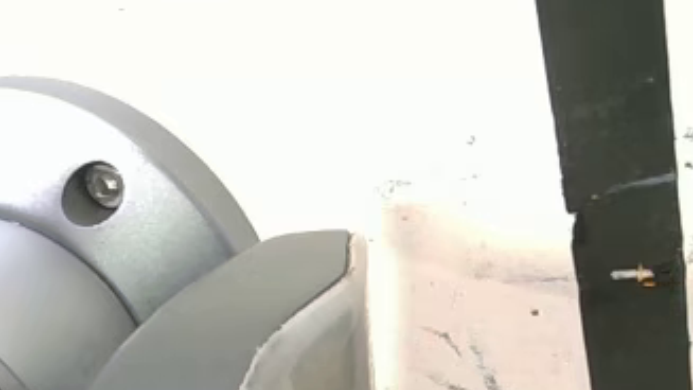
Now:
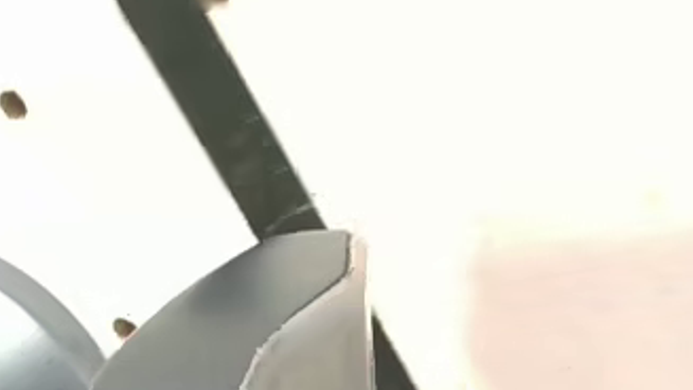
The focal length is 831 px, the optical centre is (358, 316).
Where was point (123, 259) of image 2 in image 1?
[363, 187]
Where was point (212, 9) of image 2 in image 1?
out of view
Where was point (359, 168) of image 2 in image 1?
out of view
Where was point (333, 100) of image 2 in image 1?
out of view
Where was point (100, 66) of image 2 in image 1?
out of view
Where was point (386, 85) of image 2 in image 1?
out of view
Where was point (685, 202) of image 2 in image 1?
out of view
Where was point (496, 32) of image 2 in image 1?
out of view
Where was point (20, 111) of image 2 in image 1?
out of view
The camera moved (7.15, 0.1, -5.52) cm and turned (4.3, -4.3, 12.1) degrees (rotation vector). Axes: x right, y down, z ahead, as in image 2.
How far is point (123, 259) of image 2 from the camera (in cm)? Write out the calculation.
Same point in image 1: (363, 187)
Lens distortion: small
Without the rotation = (363, 187) rotated by (-4.3, 4.3, -12.1) degrees = (404, 245)
Shift in x = 404 - 123 = 281 px
Pixels from centre = 404 - 358 = 46 px
Depth = (focal length * move right - pixels from centre * move ahead) / shift = (831 * 7.15 - 46 * (-5.52)) / 281 = (5941.65 - (-253.92)) / 281 = 6195.57 / 281 = 22.0 cm
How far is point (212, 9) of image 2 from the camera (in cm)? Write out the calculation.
Same point in image 1: out of view, so can't triangulate
Depth ≈ 17.9 cm
